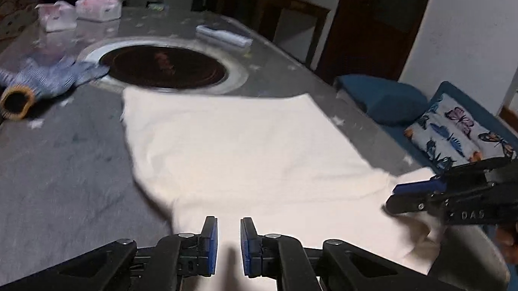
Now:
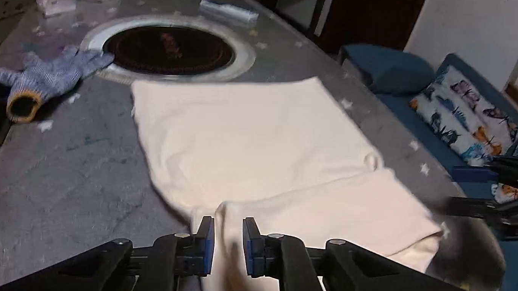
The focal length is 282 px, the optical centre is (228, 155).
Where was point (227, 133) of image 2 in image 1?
[215, 138]
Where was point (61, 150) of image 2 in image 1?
[48, 146]
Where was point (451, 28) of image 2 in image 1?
[445, 56]
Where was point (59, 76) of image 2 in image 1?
[54, 80]
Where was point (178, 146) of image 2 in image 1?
[165, 147]
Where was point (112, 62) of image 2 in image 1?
[106, 73]
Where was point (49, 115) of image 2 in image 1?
[41, 115]
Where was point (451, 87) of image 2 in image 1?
[445, 114]
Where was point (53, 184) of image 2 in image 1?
[37, 175]
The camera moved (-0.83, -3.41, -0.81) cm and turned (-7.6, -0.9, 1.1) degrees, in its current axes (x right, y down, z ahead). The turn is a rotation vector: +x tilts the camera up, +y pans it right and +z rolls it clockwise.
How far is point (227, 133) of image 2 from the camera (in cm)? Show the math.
In image 1: (215, 138)
Lens distortion: small
Corrected for the turn = (215, 138) rotated by (7.6, 0.9, -1.1) degrees = (219, 100)
Parallax in y = 100 - 133 = -33 px
Pixels from centre = 100 - 155 = -55 px
Depth = (focal length * move down - pixels from centre * move ahead) / parallax = (282 * (-3.41) - (-55) * (-0.81)) / (-33) = (-961.62 - 44.55) / (-33) = -1006.17 / (-33) = 30.5 cm
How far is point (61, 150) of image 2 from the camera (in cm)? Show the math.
In image 1: (48, 146)
Lens distortion: too large to triangulate
Estimated depth ~ 25.3 cm
